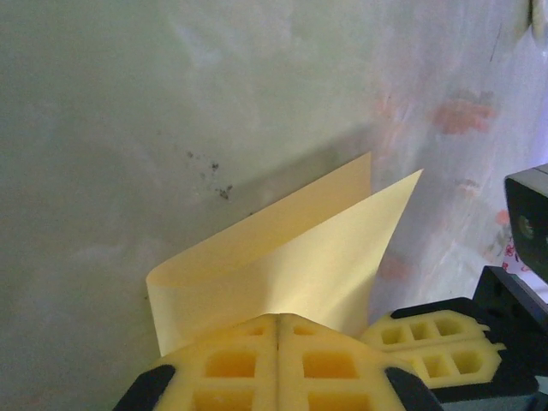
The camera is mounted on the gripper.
Input: I need to know: is the surface at (135, 129) over 0.03 meters from the camera?
Options: No | Yes
Output: Yes
Input: What distance separates the surface at (526, 99) from the camera?
Options: 0.08 meters | 0.18 meters | 0.39 meters | 0.84 meters
Output: 0.39 meters
Input: From where this photo was taken, how far away is the surface at (444, 330)?
Options: 0.09 meters | 0.06 meters | 0.15 meters
Output: 0.15 meters
Input: For this image, determine the depth of the surface at (501, 74).
Options: 0.27 meters | 0.54 meters
Output: 0.27 meters
